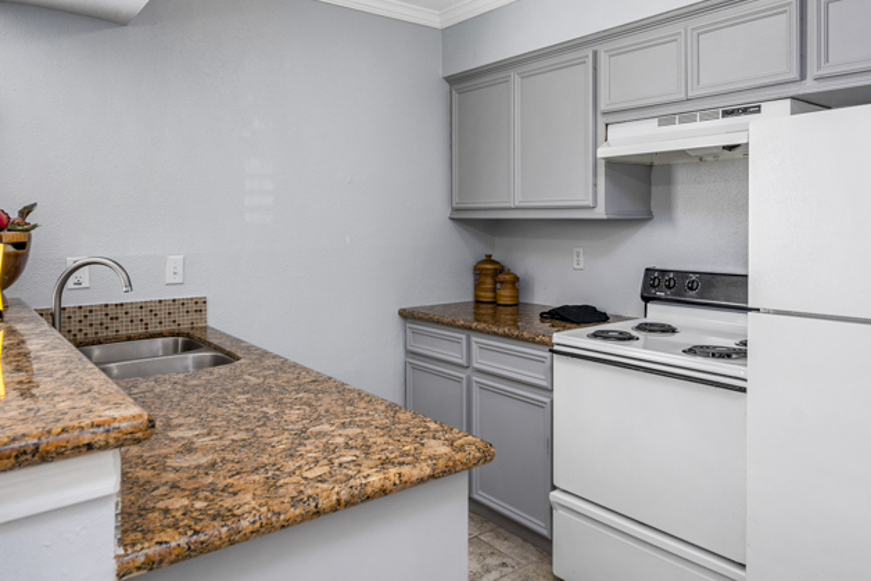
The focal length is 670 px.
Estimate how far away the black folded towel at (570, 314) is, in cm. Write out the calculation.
Edges: (539, 314), (608, 314)
Physical span ≈ 30.5 cm
Span in the image = 608 - 539 = 69 px
Depth = focal length · physical span / span in the image = 670 · 30.5 / 69 = 296.2 cm
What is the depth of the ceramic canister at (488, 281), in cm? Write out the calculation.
Edges: (488, 253), (488, 303)
Physical span ≈ 26.4 cm
Span in the image = 303 - 253 = 50 px
Depth = focal length · physical span / span in the image = 670 · 26.4 / 50 = 353.8 cm
